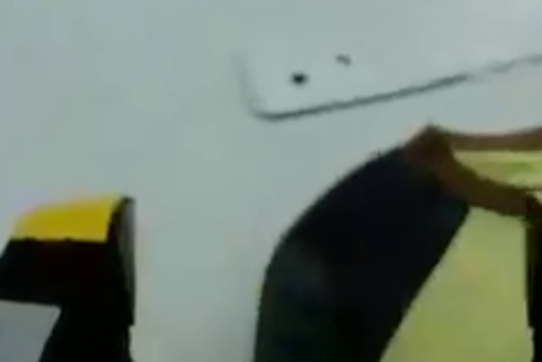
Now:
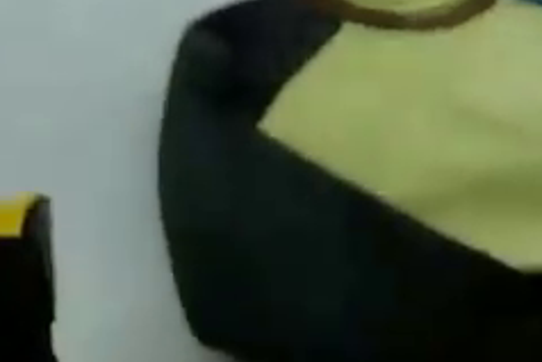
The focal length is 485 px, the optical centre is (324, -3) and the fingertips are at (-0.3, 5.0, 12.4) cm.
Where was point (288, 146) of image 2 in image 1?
out of view
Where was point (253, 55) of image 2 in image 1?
[361, 273]
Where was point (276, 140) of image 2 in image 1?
out of view
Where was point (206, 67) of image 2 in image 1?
[301, 303]
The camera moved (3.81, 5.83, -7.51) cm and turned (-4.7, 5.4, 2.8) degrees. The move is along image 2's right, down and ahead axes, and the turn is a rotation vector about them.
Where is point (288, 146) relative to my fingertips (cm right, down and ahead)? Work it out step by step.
Same point in image 1: out of view, so can't triangulate
Estimated depth ~ 19.2 cm
Right of the camera ~ -1.5 cm
Down from the camera ~ 6.1 cm
From the fingertips = (right, down, depth) - fingertips = (-1.5, 6.1, 19.2) - (-0.3, 5.0, 12.4) = (-1.2, 1.1, 6.8) cm
Between the fingers? no
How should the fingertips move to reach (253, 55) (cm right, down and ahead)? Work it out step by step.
Same point in image 1: (361, 273)
Lens distortion: too large to triangulate
Estimated depth ~ 24.1 cm
Right of the camera = (x - centre x) * depth / focal length = (253 - 324) * 24.1 / 485 = -3.5 cm
Down from the camera = (y - centre y) * depth / focal length = (55 - (-3)) * 24.1 / 485 = 2.9 cm
From the fingertips = (right, down, depth) - fingertips = (-3.5, 2.9, 24.1) - (-0.3, 5.0, 12.4) = (-3.2, -2.1, 11.7) cm
Between the fingers? no
